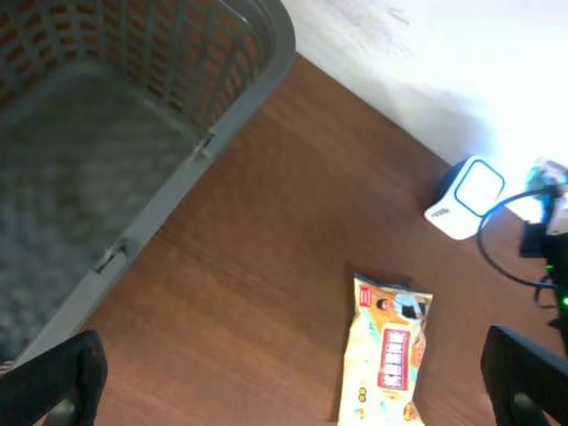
farther target (pixel (94, 226), pixel (374, 276)) ... pixel (374, 276)
est. distance pixel (374, 276) to pixel (94, 226) (mm) ... 415
distance from pixel (381, 66) to pixel (71, 256) (mm) ... 548
farthest of pixel (113, 66) and pixel (381, 66) ... pixel (381, 66)
pixel (305, 169) range from camera (mm) ... 637
pixel (118, 127) depth from viewpoint (mm) ... 532
est. distance pixel (118, 127) to pixel (305, 169) (mm) ... 286
